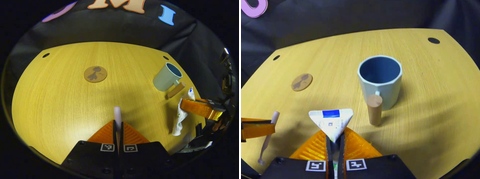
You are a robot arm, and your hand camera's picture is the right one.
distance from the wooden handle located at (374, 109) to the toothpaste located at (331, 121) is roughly six centimetres
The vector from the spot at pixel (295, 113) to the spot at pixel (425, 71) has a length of thirty-eight centimetres.
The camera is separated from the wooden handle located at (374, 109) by fifteen centimetres.
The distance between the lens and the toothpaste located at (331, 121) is twelve centimetres.
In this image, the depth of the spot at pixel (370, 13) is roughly forty-four centimetres.
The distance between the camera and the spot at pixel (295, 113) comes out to twenty-eight centimetres.
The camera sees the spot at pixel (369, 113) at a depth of eighteen centimetres.
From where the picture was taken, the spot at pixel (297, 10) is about forty centimetres away.
